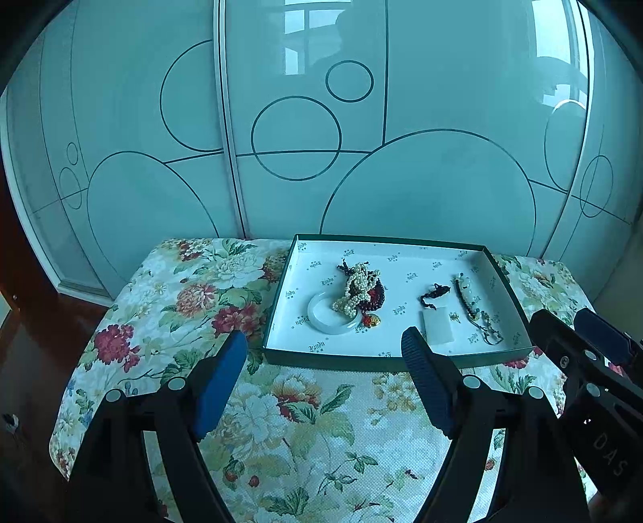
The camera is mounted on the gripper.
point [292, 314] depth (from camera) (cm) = 31.2
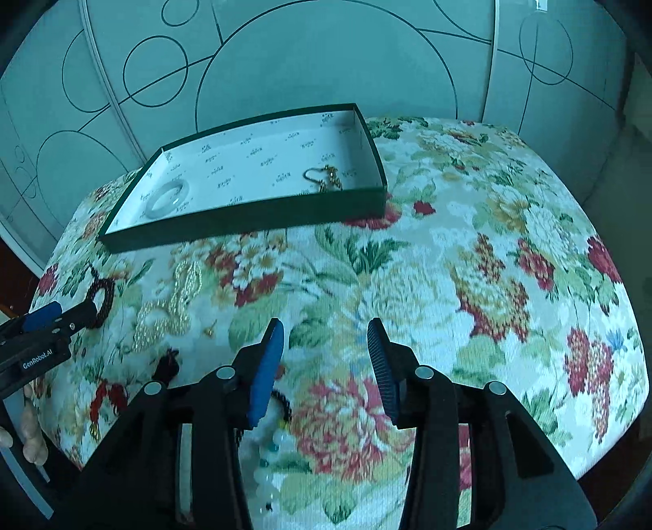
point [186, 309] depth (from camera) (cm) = 18.3
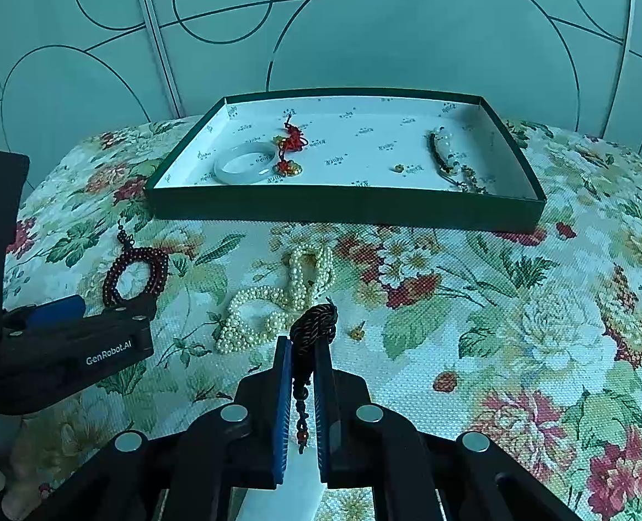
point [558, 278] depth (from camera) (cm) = 21.1
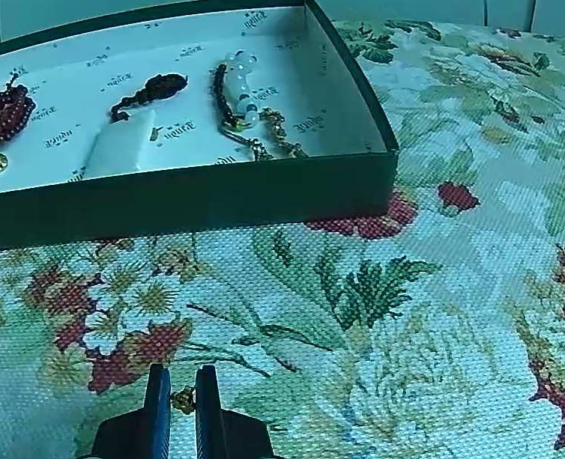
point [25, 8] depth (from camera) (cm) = 36.0
